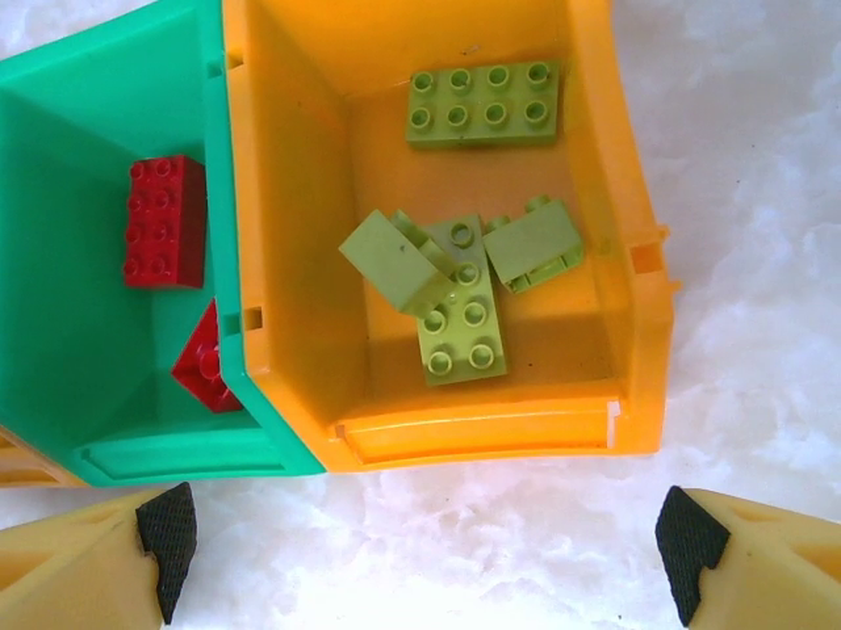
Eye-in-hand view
[request] Which way should the camera pan to push the small red lego at x=167, y=202 further from the centre of the view, right or left? Answer in JSON.
[reply] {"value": "right"}
[request] If a spotlight sweeping sideways lit the small red lego at x=167, y=202 first and then the lime green brick at x=489, y=104, which way was it moving, right or left? Answer in JSON.
[reply] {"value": "right"}
